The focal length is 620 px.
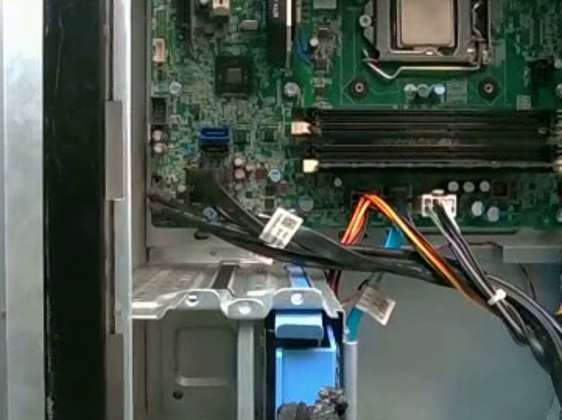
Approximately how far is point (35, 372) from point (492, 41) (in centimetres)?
33.4

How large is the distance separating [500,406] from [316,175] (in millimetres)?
183

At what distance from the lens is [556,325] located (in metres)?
0.298

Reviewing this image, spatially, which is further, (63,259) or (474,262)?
(474,262)

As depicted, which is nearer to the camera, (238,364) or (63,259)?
(63,259)

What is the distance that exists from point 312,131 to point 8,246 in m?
0.194

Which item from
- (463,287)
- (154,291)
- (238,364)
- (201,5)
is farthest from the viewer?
(201,5)

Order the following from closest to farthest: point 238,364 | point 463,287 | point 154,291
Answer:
point 238,364, point 154,291, point 463,287

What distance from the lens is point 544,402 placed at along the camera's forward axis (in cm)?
38.2

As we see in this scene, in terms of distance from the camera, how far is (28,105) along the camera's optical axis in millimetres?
364

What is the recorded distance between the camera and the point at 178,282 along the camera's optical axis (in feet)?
0.877

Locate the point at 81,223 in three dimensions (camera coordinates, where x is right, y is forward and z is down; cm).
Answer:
(-6.3, 19.4, 0.4)

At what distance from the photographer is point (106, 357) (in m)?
0.200

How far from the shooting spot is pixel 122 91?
0.653 feet

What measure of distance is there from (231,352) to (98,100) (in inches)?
8.47

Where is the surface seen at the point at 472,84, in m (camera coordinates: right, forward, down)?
(0.110, 0.353, -0.072)

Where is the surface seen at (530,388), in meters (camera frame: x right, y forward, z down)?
(0.152, 0.382, 0.109)

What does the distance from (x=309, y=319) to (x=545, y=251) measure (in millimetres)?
212

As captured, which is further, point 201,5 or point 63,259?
point 201,5

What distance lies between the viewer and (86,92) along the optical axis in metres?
0.192

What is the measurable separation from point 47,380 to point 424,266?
7.26 inches

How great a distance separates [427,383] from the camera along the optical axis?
1.246ft

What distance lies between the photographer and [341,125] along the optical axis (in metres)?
0.344
